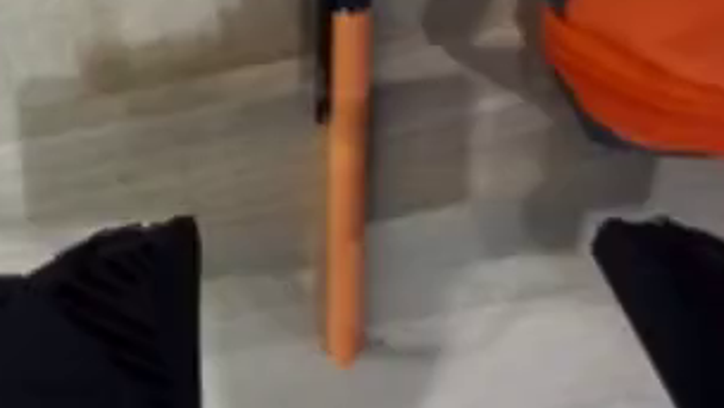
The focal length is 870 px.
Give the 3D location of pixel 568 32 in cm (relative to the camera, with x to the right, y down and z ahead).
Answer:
(4.7, -4.0, 21.2)

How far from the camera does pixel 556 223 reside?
10.82 inches

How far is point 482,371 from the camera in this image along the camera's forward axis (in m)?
0.295

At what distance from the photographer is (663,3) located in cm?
19.9

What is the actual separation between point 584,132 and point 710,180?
0.151 feet

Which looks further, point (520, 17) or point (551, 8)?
point (520, 17)

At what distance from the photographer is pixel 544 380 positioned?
30.3cm

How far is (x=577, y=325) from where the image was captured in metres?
0.295

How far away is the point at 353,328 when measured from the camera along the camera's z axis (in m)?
0.267

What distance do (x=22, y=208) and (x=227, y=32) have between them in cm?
7.6

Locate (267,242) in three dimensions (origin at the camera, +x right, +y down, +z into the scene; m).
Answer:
(-0.028, 0.011, 0.255)

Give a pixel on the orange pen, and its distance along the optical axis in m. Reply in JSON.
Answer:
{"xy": [344, 170], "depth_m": 0.241}

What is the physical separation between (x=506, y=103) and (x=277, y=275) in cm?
8.2

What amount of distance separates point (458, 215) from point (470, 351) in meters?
0.051

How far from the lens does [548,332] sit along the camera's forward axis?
0.294m

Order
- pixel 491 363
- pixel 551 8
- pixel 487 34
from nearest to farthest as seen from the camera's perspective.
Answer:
pixel 551 8, pixel 487 34, pixel 491 363

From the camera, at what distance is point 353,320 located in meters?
0.266

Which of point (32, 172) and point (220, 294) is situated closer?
point (32, 172)
